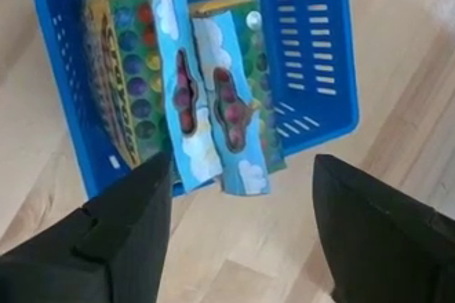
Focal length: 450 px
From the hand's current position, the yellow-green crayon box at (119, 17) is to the left.
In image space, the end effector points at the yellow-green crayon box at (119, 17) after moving up.
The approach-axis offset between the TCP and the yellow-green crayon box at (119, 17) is 51 mm.
